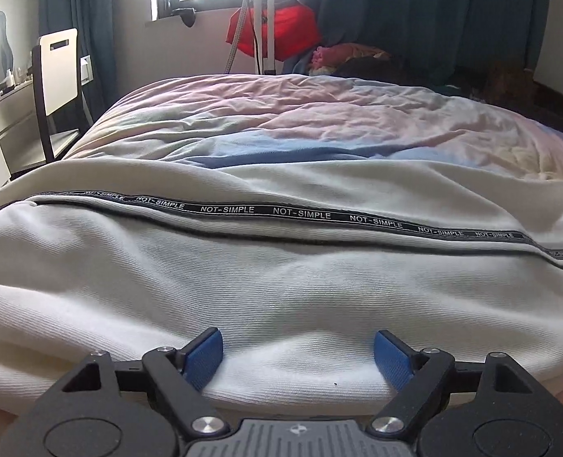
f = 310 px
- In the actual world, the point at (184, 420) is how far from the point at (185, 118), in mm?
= 485
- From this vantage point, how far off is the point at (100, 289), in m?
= 0.164
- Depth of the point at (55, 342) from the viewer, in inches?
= 4.6
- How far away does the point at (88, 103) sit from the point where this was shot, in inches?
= 57.5
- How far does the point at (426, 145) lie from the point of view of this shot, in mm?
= 418
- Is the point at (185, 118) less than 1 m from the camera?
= Yep
